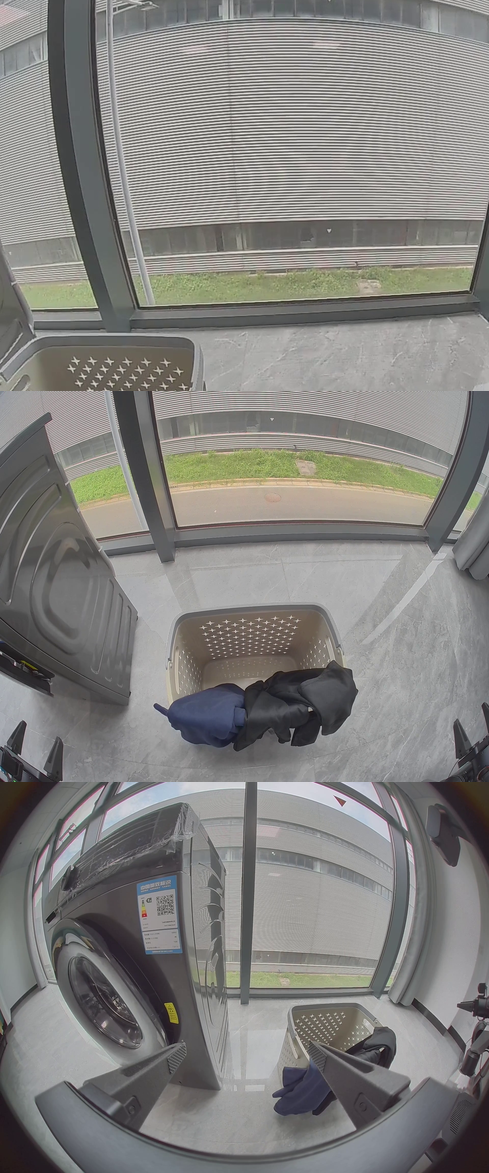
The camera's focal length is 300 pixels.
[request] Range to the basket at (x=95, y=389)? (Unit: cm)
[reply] ~52.3 centimeters
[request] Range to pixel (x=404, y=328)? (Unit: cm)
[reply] ~91.8 centimeters
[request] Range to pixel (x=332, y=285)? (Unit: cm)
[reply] ~108.7 centimeters
